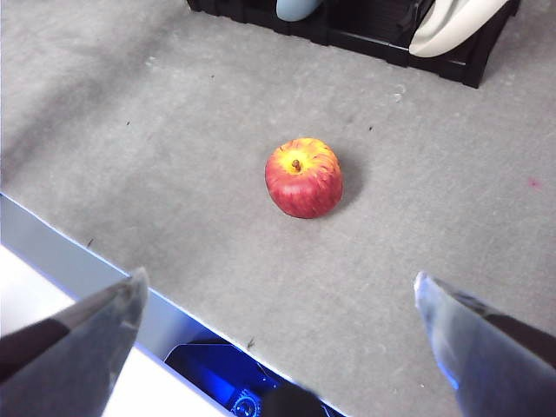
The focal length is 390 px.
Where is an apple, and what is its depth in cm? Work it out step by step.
Location: (304, 177)
Edges: (293, 139), (315, 217)
Size in pixels = √((315 - 293)² + (217 - 139)²) = 81 px
Physical size ≈ 7.4 cm
Depth = focal length · physical size / size in pixels = 390 · 7.4 / 81 = 35.6 cm
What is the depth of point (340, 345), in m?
0.335
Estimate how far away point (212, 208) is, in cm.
41.9
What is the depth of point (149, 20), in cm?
57.1
